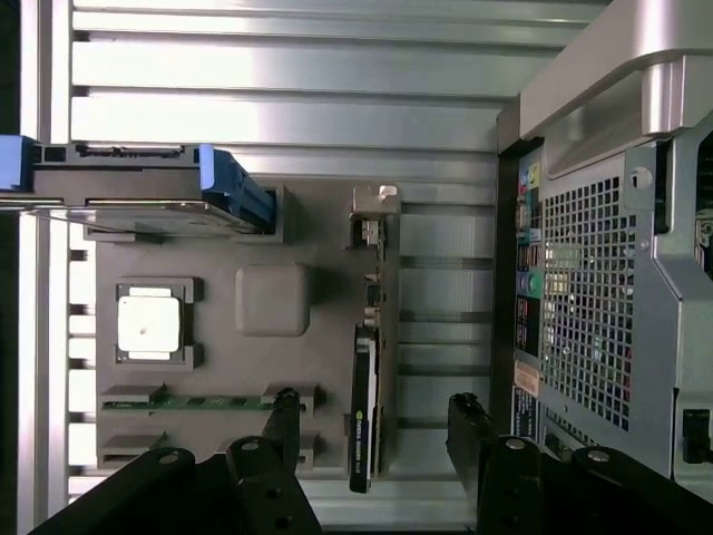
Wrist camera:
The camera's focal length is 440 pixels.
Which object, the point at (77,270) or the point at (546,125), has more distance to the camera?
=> The point at (77,270)
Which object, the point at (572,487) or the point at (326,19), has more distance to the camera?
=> The point at (326,19)
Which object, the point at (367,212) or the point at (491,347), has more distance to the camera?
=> The point at (491,347)
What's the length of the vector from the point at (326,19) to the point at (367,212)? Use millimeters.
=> 202 mm
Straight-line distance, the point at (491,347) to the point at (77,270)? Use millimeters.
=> 306 mm
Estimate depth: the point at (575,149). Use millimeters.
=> 241 mm
